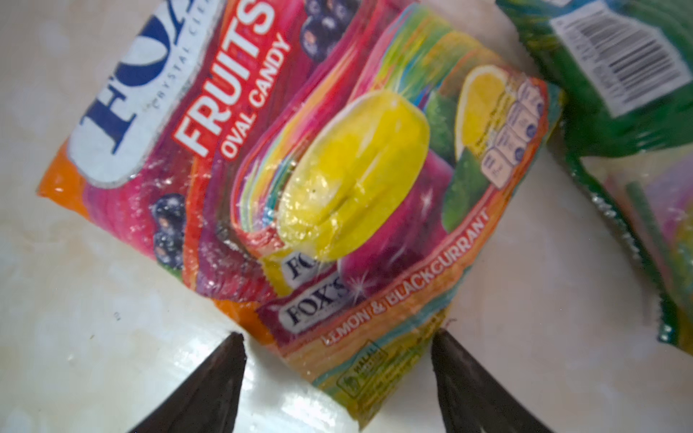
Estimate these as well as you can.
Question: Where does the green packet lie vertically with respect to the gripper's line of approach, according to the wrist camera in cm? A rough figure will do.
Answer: 10 up

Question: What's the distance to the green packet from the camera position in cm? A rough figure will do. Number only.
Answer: 7

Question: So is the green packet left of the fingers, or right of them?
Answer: right

